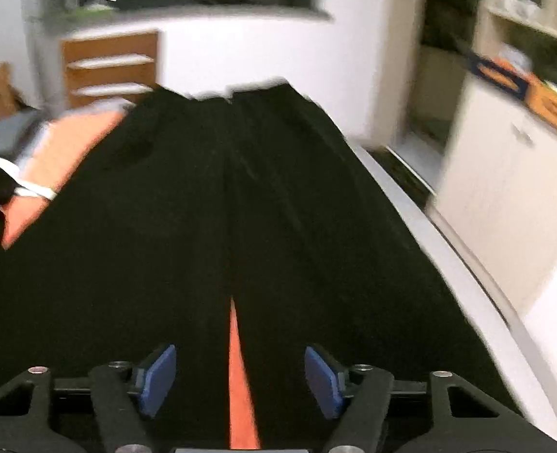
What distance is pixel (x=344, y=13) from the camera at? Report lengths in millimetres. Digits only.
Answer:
1848
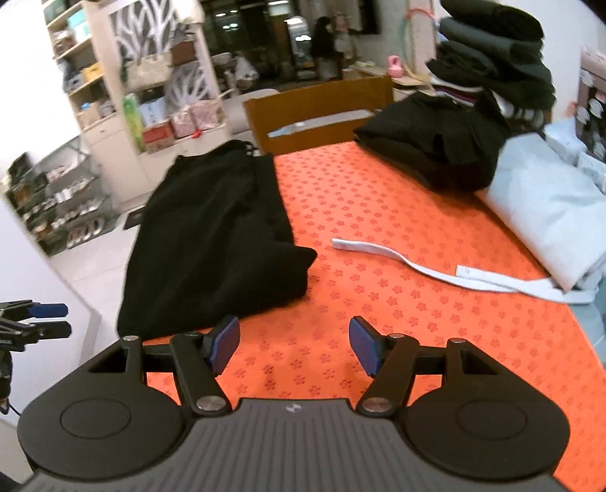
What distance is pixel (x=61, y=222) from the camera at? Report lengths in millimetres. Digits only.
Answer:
1863
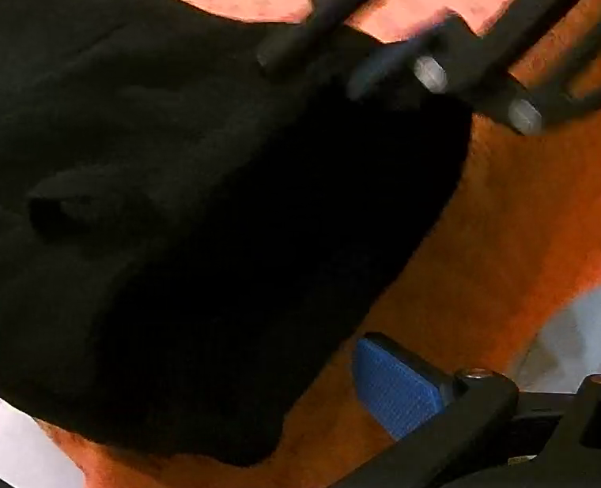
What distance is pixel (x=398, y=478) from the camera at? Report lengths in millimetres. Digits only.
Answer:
70
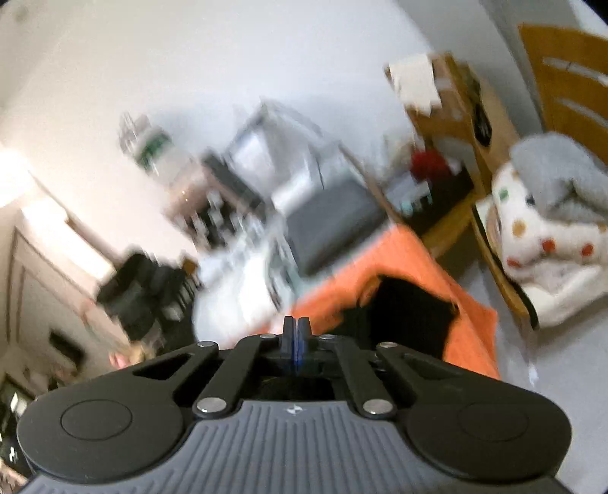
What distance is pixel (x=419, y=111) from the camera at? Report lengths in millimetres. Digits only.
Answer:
925
